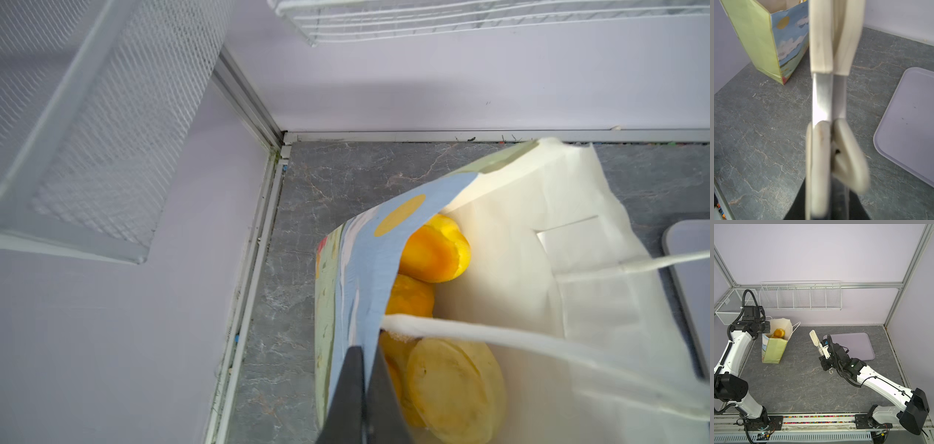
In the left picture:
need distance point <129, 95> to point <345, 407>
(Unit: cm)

15.4 centimeters.

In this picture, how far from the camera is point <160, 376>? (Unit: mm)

327 millimeters.

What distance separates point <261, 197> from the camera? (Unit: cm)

50.2 centimeters.

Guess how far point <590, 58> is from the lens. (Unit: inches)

12.5 inches.

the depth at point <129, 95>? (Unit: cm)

11.7 centimeters.

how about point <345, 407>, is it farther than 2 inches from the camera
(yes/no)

Yes.

